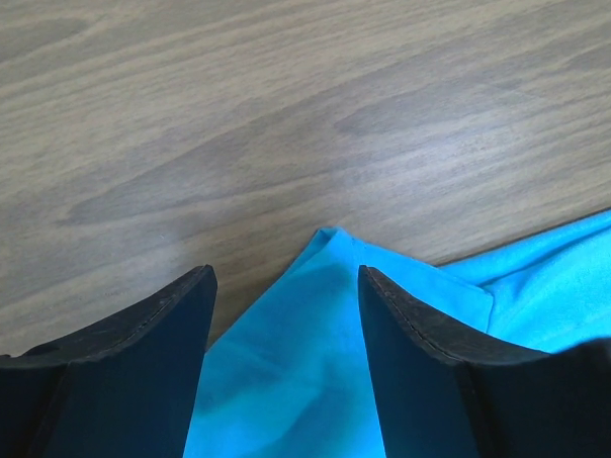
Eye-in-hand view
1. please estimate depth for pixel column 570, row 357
4.0 centimetres, roughly.
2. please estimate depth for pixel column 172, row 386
10.7 centimetres, roughly.
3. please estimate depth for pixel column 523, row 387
4.6 centimetres, roughly.
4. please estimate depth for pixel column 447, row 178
18.0 centimetres, roughly.
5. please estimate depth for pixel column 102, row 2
15.6 centimetres, roughly.
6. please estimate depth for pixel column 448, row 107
17.8 centimetres, roughly.
